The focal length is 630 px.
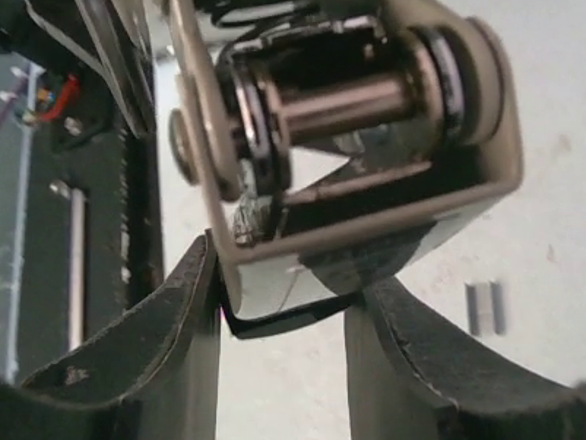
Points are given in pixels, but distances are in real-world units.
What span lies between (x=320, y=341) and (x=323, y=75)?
0.299 metres

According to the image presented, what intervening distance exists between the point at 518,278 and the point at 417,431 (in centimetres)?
26.6

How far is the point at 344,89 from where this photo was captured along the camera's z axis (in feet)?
0.227

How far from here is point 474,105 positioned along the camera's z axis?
0.068 m

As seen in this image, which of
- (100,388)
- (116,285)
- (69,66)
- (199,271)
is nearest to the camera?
(100,388)

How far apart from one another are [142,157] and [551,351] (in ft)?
1.109

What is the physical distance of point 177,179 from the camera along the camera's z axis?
0.461 metres

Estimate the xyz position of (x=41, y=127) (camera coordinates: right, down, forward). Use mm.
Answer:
(-232, -86, 577)

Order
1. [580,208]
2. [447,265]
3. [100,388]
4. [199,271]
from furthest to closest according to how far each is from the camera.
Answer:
[447,265] > [580,208] > [199,271] > [100,388]

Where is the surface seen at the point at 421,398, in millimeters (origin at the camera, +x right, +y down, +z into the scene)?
(12, 17, 62)

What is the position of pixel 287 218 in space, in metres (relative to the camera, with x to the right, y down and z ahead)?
(-0.001, 0.000, 0.072)

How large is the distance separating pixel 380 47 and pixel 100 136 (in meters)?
0.490

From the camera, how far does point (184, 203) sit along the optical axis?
1.472ft

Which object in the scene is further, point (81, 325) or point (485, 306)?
point (81, 325)

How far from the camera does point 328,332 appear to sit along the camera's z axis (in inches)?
14.04

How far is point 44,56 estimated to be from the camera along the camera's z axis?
21.02 inches

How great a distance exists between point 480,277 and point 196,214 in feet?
0.669

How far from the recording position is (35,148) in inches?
22.57

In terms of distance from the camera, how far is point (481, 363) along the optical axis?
79 mm

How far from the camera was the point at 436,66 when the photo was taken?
6.8 centimetres

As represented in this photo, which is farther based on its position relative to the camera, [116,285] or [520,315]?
[116,285]

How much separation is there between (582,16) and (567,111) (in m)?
0.056

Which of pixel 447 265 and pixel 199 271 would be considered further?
pixel 447 265
